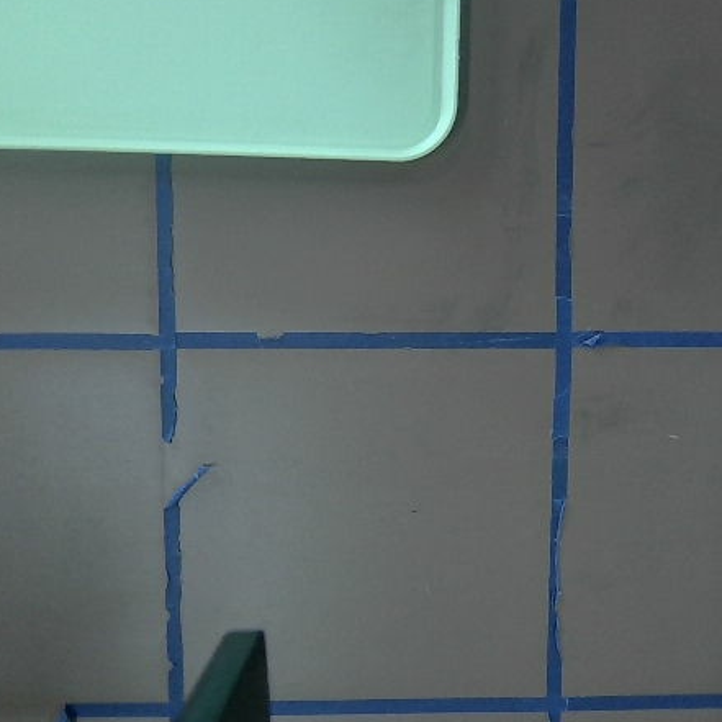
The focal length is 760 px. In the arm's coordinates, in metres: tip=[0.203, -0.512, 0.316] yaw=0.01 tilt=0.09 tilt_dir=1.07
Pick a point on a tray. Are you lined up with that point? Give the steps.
Tray: at (311, 66)
Going straight down, the gripper lands at: (440, 449)
Gap right in the image ~ -0.071 m
Gap up in the image ~ 0.233 m
Image right, in the arm's axes = (cos(yaw), sin(yaw)) = (cos(0.01), sin(0.01)) = (1.000, 0.010)
Image up, in the arm's axes = (-sin(yaw), cos(yaw)) = (-0.010, 1.000)
Move = gap right * image right + gap up * image up = -0.071 * (1.000, 0.010) + 0.233 * (-0.010, 1.000) = (-0.073, 0.232) m
Target = tip + move = (0.203, -0.512) + (-0.073, 0.232) = (0.130, -0.280) m
Length of the move = sqrt((-0.073)**2 + 0.232**2) = 0.243 m
Lined up (within 0.02 m)? 0.243 >= 0.02, so no
